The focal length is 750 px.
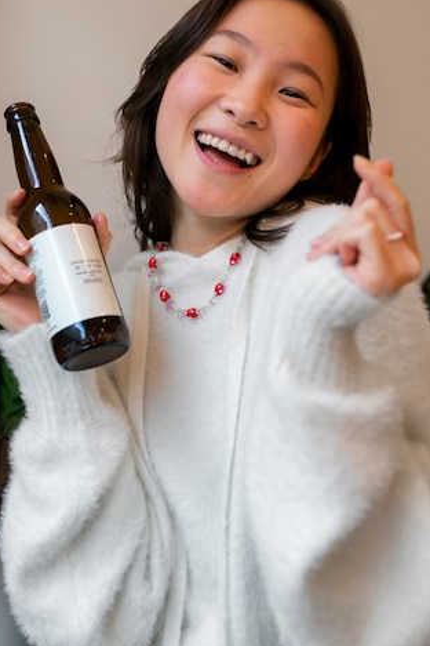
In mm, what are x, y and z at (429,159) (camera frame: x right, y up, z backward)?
(354, 269, -1231)

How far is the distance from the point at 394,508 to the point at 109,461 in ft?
0.81

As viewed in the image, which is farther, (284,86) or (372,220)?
(284,86)

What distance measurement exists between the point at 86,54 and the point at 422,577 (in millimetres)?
884

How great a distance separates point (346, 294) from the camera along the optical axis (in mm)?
465

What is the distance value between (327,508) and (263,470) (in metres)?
0.06

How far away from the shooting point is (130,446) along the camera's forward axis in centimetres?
68

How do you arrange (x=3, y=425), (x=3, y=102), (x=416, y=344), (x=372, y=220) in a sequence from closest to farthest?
(x=372, y=220), (x=416, y=344), (x=3, y=425), (x=3, y=102)

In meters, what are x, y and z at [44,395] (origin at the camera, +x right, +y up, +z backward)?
(-0.15, -0.06, -0.65)

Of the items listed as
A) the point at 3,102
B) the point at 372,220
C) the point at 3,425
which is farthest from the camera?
the point at 3,102

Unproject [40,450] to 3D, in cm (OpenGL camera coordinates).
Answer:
(-15, -11, -65)

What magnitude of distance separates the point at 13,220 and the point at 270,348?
0.32 metres

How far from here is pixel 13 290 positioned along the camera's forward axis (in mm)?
701

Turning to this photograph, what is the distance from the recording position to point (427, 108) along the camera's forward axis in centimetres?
122

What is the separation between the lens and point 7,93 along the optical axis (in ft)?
3.57

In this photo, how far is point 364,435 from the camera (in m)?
0.48

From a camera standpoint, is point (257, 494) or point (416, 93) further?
point (416, 93)

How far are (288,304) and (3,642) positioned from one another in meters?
0.71

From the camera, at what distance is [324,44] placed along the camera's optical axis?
725 mm

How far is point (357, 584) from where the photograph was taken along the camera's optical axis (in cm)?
54

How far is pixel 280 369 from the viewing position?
19.6 inches

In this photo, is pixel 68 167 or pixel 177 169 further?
pixel 68 167

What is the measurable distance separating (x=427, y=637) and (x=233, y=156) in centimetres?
43
